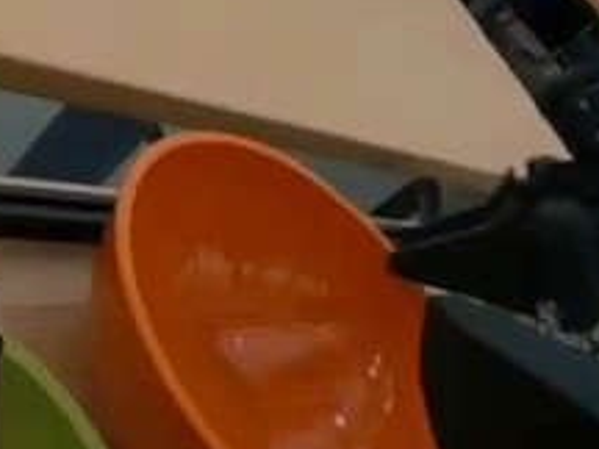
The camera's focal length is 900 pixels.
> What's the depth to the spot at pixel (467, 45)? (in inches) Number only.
43.6
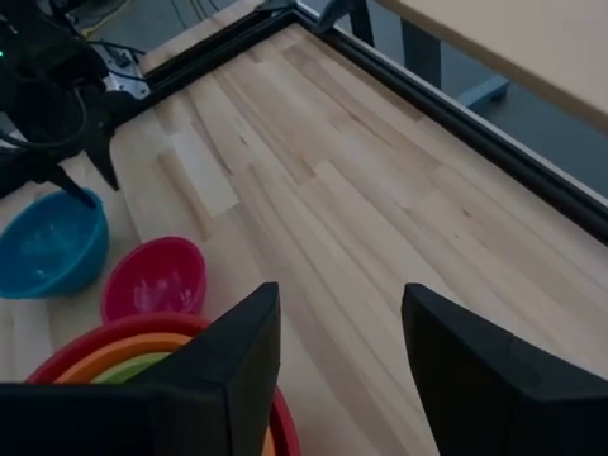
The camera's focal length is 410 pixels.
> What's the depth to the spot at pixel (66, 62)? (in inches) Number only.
16.2
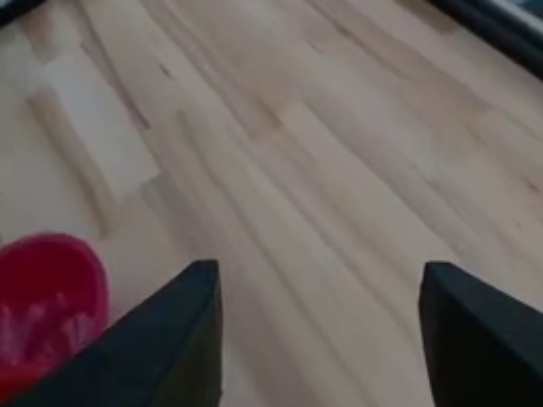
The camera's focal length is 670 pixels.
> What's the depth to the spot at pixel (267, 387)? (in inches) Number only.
15.6
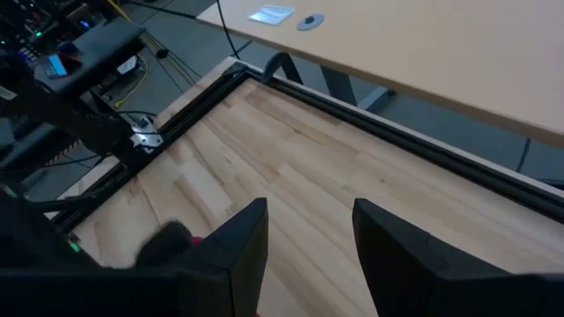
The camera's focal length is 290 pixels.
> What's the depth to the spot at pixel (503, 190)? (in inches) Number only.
13.9
